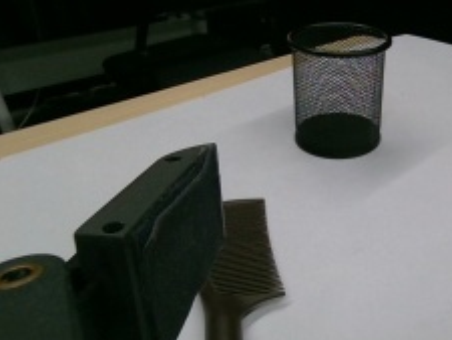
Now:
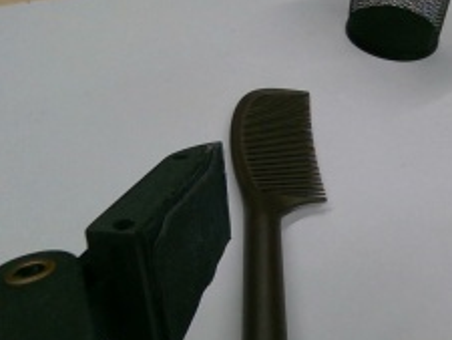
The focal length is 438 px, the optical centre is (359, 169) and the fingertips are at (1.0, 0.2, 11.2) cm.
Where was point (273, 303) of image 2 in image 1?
out of view
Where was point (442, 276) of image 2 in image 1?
out of view
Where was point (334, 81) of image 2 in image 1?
[288, 185]
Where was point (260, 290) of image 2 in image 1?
out of view
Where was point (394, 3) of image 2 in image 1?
[334, 110]
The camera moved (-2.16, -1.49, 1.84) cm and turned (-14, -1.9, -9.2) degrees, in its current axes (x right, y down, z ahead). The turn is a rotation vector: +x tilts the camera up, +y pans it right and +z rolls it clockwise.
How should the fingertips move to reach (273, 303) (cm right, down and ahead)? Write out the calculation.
Match in image 1: out of view, so can't triangulate
Depth ≈ 18.9 cm
Right of the camera = (x − centre x) × depth ÷ focal length = (273 − 359) × 18.9 ÷ 438 = -3.7 cm
Down from the camera = (y − centre y) × depth ÷ focal length = (303 − 169) × 18.9 ÷ 438 = 5.8 cm
Offset = (right, down, depth) − fingertips = (-3.7, 5.8, 18.9) − (1.0, 0.2, 11.2) = (-4.7, 5.6, 7.7) cm
Between the fingers? no
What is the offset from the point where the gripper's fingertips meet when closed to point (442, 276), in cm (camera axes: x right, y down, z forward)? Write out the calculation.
Match in image 1: out of view, so can't triangulate
Depth ≈ 22.8 cm
Right of the camera = (x − centre x) × depth ÷ focal length = (442 − 359) × 22.8 ÷ 438 = 4.3 cm
Down from the camera = (y − centre y) × depth ÷ focal length = (276 − 169) × 22.8 ÷ 438 = 5.6 cm
Offset = (right, down, depth) − fingertips = (4.3, 5.6, 22.8) − (1.0, 0.2, 11.2) = (3.3, 5.4, 11.6) cm
Between the fingers? no
